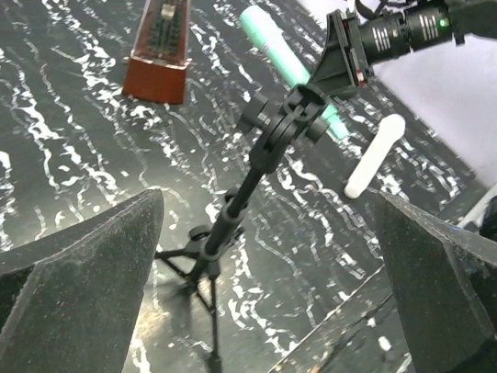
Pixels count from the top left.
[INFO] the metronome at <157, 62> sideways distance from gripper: left 16.5 centimetres
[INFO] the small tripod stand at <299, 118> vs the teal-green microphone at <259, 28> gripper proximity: the small tripod stand
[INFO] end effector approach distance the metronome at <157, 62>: 35.2 centimetres
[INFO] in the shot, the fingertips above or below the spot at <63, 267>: above
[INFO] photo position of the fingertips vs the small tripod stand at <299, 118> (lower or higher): lower
